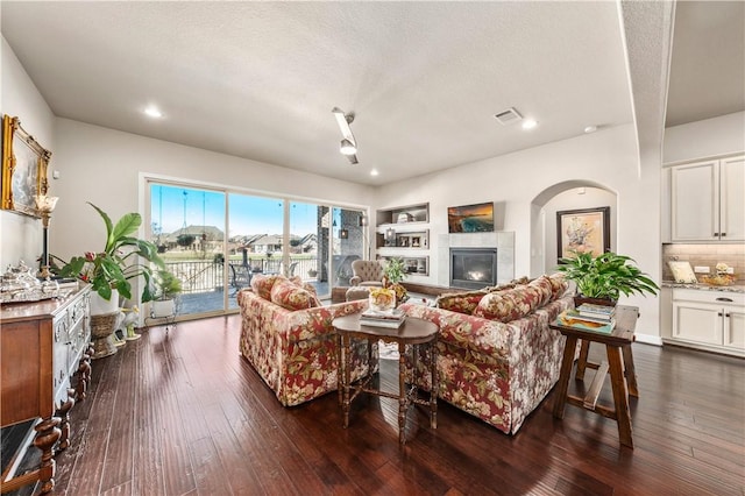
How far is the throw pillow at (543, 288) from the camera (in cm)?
241.0
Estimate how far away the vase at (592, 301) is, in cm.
200.5
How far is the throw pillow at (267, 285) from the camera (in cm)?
285.2
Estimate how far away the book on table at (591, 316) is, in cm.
191.7
